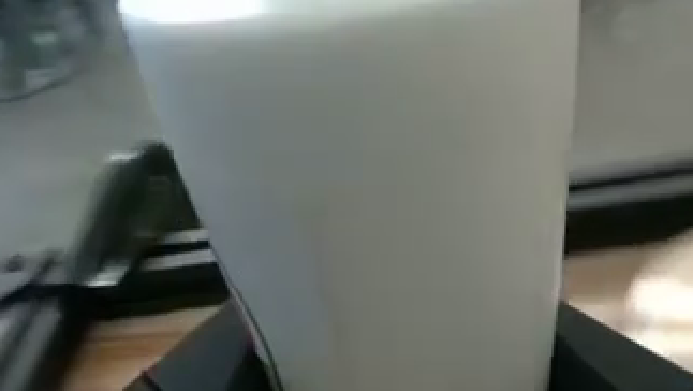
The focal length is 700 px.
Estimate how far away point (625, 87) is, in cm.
190.1
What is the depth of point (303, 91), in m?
0.062
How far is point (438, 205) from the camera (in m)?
0.067
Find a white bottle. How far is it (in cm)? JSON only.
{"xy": [361, 129], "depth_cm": 6.3}
